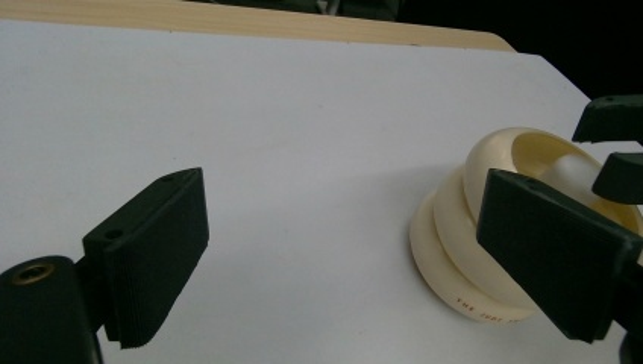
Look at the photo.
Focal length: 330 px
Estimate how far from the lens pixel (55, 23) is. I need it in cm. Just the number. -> 27.9
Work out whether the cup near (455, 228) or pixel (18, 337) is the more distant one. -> cup near (455, 228)
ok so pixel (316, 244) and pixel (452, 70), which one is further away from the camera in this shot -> pixel (452, 70)
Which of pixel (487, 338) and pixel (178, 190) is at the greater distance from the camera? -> pixel (487, 338)
